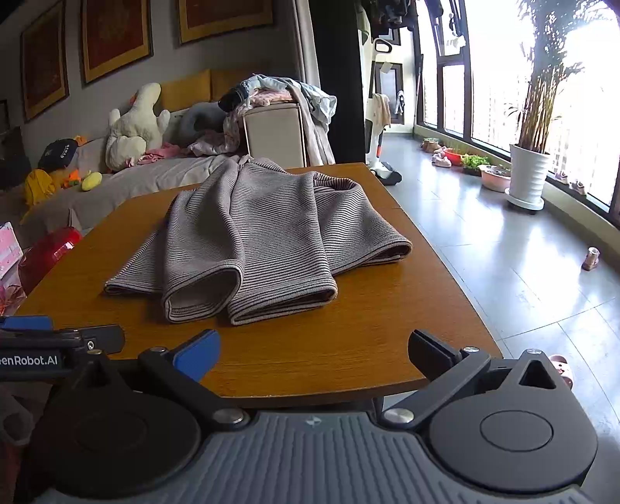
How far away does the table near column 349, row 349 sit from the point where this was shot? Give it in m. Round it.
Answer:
around 0.20 metres
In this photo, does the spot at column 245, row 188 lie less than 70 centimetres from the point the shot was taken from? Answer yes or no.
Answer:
yes
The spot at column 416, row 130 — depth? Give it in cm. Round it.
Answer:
around 371 centimetres
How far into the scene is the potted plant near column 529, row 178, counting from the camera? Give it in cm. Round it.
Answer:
around 141 centimetres
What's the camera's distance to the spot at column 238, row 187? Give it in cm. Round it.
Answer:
around 40 centimetres
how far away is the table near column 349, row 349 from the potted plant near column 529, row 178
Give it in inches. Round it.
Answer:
around 75 inches
